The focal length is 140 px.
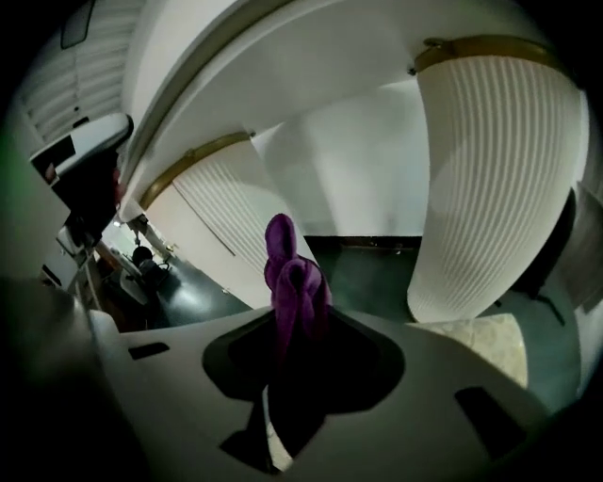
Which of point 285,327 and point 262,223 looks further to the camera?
point 262,223

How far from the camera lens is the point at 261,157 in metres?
0.62

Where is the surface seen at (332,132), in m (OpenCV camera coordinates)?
(0.107, -0.387, 0.436)

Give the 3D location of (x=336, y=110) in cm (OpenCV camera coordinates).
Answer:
(11.6, -43.5, 37.5)

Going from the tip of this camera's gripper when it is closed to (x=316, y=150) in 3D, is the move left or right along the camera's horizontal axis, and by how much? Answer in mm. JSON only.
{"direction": "right", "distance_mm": 61}

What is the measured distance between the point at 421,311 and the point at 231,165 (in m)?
0.72

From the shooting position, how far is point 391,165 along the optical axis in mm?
436

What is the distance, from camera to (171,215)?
24.5 centimetres

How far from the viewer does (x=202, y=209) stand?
26.8cm

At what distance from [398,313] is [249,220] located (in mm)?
631

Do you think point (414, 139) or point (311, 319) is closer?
point (311, 319)

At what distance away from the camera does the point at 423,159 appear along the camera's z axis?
36.7cm

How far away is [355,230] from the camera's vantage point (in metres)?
0.73

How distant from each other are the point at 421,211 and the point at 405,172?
0.19 metres

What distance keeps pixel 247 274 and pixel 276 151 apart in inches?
20.83

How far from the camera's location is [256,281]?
42.6 cm

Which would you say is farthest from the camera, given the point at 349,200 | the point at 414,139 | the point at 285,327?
the point at 349,200

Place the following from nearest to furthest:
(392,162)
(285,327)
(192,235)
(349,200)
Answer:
1. (285,327)
2. (192,235)
3. (392,162)
4. (349,200)

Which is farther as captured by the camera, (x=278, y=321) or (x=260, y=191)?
(x=260, y=191)

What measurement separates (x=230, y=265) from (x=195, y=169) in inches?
10.08

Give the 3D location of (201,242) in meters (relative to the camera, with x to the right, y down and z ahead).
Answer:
(-0.250, 0.007, 0.309)

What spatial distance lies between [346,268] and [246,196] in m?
0.59

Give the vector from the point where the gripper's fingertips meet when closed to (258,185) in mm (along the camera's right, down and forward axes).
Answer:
(-107, -193, 243)

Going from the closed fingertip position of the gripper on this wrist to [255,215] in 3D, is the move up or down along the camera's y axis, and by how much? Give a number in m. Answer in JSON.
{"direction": "up", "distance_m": 0.115}

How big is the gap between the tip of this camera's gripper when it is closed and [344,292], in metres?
0.60

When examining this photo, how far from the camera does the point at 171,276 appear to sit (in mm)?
1633

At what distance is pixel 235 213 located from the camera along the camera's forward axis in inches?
12.28
